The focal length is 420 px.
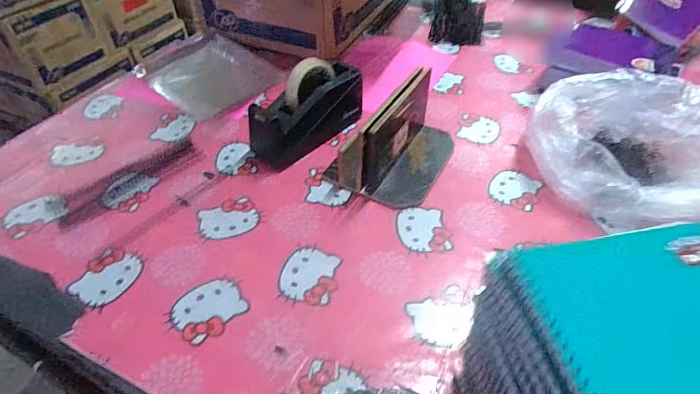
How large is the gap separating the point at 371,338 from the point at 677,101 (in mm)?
566

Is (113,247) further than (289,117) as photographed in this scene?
No

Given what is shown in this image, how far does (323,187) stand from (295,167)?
6.5cm

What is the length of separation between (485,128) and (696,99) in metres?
0.298

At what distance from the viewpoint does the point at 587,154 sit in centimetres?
57.0

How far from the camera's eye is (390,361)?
454 millimetres

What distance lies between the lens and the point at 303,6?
0.832m

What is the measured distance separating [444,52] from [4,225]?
2.867ft

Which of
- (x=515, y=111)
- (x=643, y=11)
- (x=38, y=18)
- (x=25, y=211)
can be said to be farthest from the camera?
(x=38, y=18)

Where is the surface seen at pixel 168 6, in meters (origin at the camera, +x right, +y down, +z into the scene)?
(-0.947, -0.992, 2.175)

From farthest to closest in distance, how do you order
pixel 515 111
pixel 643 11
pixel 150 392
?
pixel 643 11
pixel 515 111
pixel 150 392

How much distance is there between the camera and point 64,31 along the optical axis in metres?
1.720

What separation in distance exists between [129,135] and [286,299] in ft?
1.530

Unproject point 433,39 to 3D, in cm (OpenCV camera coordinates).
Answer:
(19.7, -37.2, 98.4)

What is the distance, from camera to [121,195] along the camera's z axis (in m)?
0.635

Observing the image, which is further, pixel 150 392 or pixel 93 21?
pixel 93 21

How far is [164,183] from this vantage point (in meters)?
0.655

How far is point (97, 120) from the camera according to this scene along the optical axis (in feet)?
2.595

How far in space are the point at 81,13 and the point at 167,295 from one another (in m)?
1.801

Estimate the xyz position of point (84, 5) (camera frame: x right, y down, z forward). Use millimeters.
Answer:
(-1139, -822, 1788)

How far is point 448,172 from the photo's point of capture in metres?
0.659

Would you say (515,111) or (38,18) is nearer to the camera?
(515,111)

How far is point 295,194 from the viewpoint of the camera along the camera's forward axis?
0.632 metres
